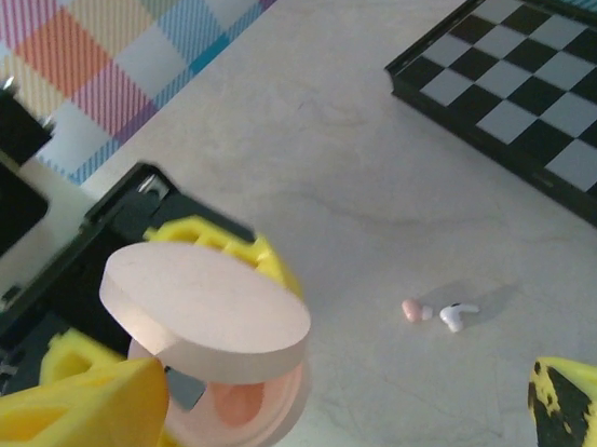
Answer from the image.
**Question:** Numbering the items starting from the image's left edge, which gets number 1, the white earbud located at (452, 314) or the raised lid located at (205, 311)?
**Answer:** The raised lid

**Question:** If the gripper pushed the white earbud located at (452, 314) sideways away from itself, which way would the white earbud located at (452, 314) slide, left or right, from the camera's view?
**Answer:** Right

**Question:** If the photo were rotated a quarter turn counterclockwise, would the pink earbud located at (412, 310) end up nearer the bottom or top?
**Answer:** Top

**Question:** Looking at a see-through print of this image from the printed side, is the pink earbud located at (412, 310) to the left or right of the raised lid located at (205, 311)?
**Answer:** Right

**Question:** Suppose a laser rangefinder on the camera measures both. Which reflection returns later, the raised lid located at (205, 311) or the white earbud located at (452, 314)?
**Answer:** The white earbud

